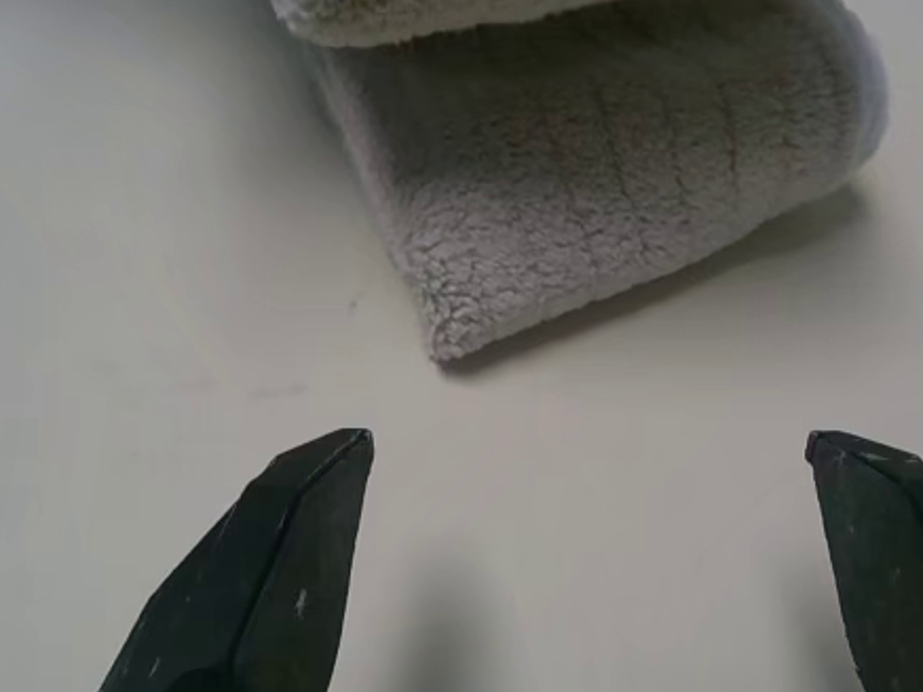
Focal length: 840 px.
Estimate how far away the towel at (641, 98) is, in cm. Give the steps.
Actual size ≈ 12.0 cm
Edges: (374, 208), (849, 14)
Apparent size = sqrt((849 - 374)^2 + (208 - 14)^2) = 513 px
Distance = focal length * actual size / apparent size = 840 * 12.0 / 513 = 19.6 cm
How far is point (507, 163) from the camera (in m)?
0.185
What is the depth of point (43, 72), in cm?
22.2
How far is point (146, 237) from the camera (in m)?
0.198
